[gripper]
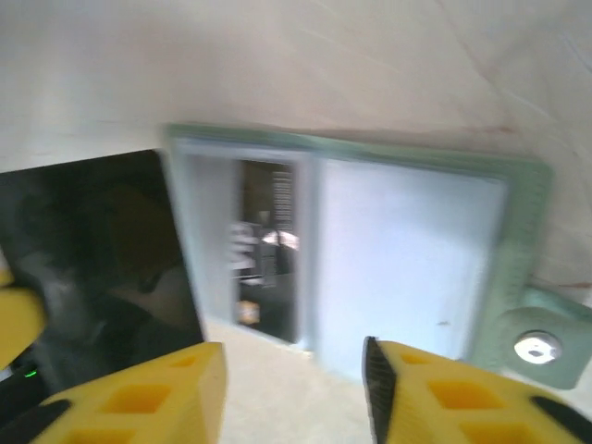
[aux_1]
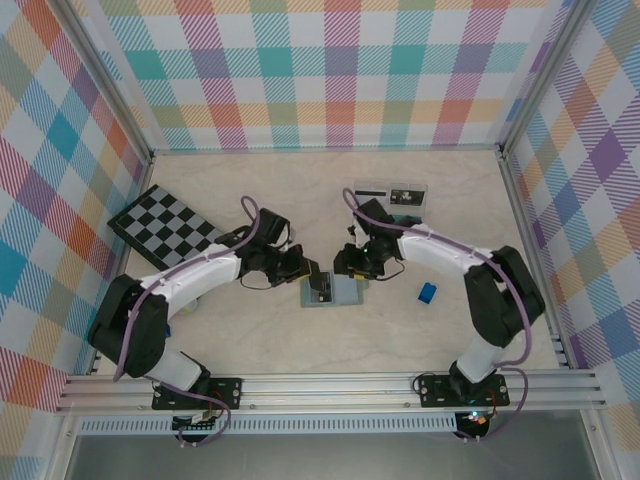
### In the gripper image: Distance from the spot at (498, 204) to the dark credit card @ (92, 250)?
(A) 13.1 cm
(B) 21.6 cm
A

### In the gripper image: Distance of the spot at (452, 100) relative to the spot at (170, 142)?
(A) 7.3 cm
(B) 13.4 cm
B

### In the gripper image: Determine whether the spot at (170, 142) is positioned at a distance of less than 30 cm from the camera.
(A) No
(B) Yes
B

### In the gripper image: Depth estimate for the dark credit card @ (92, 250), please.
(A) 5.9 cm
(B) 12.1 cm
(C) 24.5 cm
B

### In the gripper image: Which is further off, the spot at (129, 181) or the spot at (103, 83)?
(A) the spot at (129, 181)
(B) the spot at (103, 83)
B

